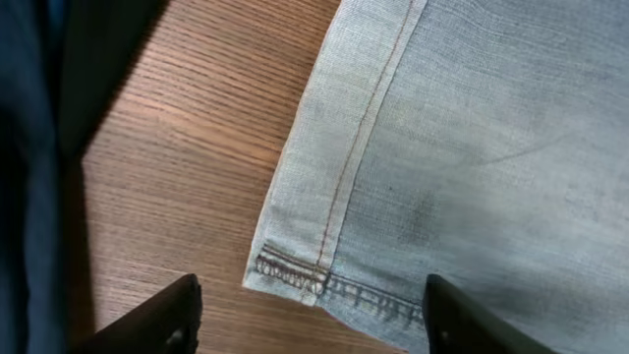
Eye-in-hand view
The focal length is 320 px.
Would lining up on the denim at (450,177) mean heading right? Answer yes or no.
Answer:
Yes
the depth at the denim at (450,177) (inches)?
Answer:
6.1 in
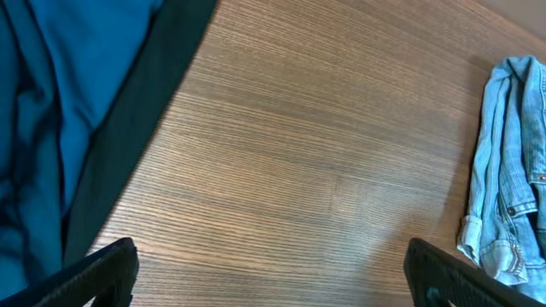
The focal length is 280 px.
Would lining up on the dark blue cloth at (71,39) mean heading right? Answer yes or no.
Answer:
No
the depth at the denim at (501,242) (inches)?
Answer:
11.5 in
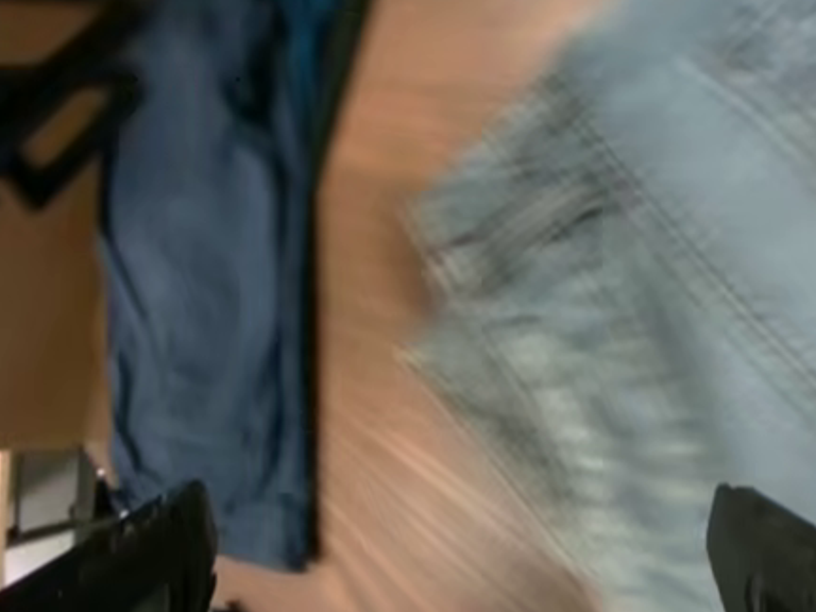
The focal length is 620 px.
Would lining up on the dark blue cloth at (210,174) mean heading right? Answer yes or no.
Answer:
No
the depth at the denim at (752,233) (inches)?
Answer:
8.4 in
